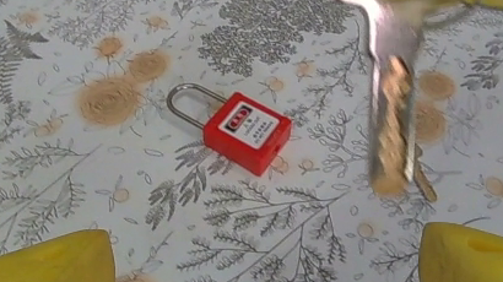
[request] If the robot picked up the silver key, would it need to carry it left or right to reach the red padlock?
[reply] left
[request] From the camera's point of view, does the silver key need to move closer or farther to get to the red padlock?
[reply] farther
